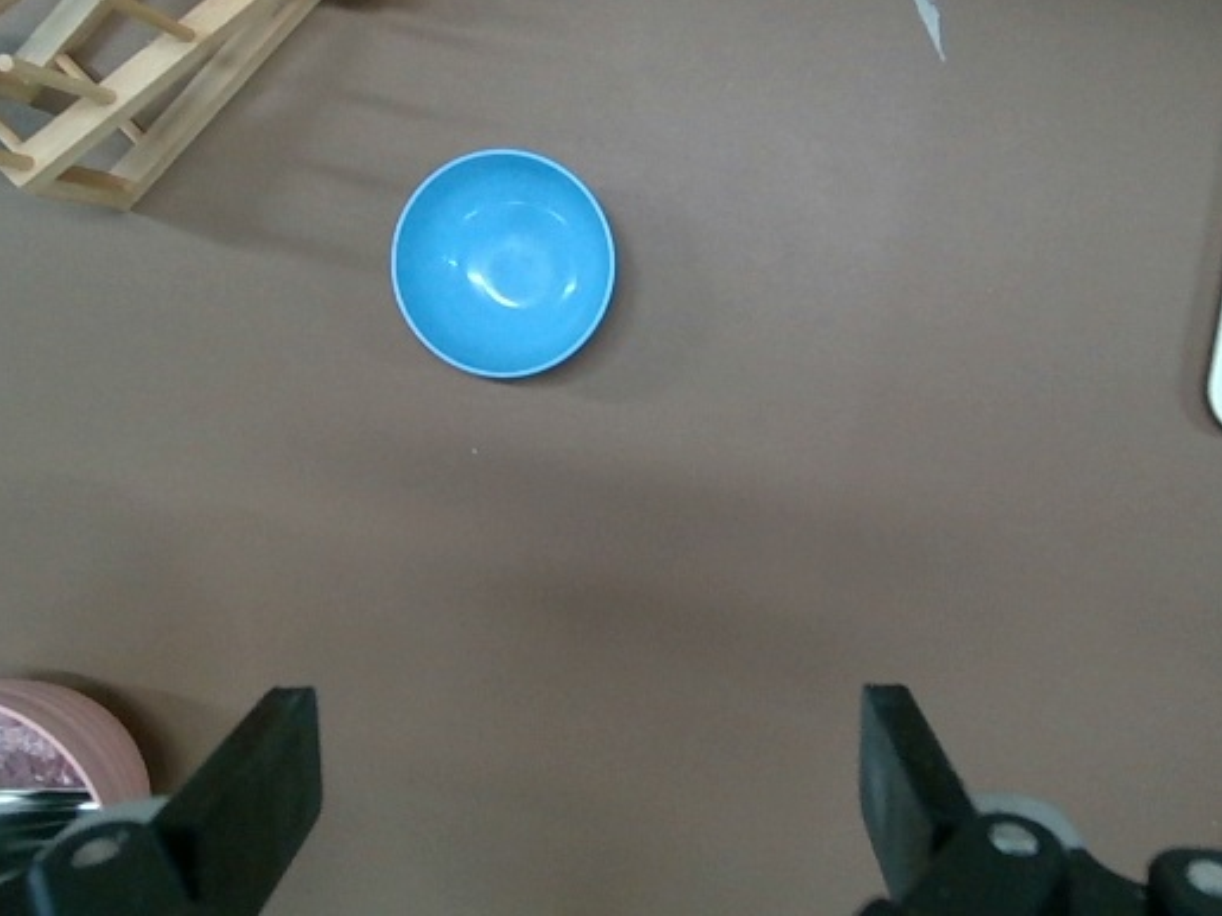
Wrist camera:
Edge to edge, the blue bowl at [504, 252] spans 0.13 metres.
